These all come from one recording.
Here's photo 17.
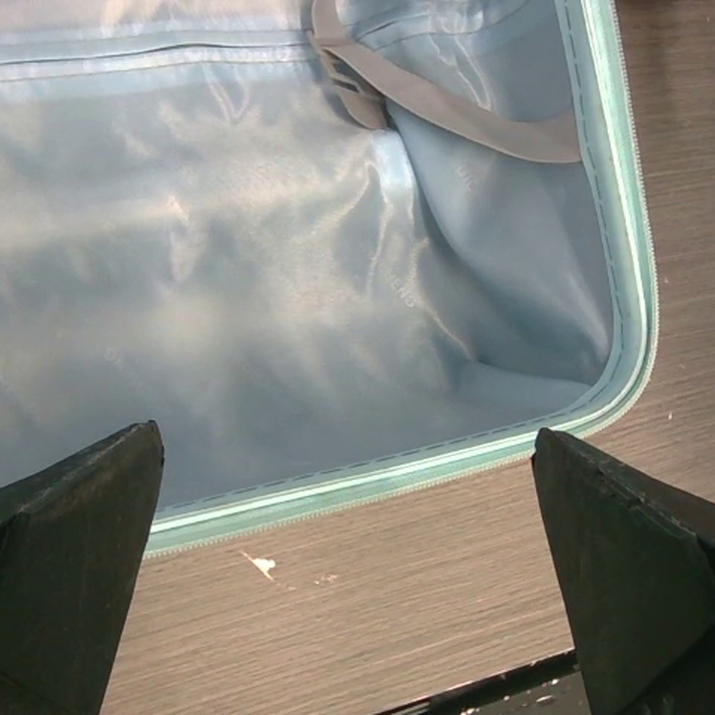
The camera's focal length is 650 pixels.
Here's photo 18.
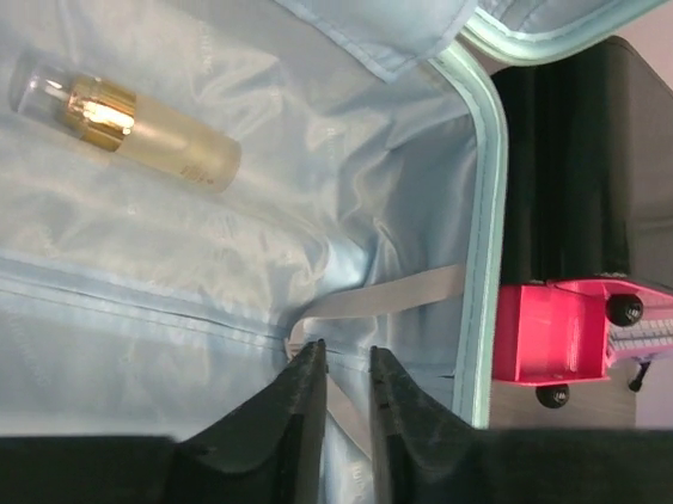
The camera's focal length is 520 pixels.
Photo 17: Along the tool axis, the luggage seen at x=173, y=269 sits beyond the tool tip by 15.9 cm.
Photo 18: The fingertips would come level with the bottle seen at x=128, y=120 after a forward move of 17.4 cm.
